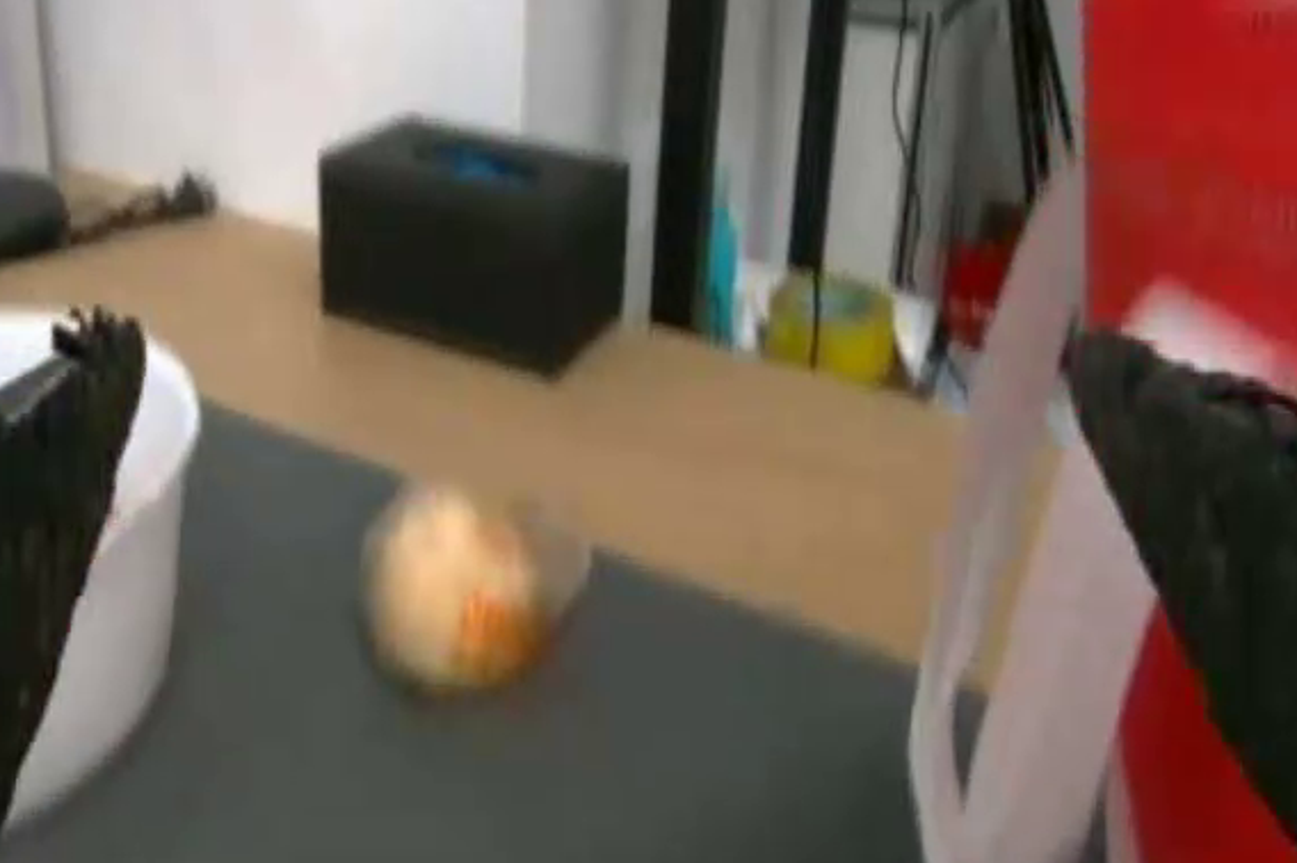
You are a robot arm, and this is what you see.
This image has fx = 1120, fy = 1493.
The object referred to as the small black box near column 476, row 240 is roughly 23 centimeters long.
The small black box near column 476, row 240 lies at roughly 77 centimeters from the camera.
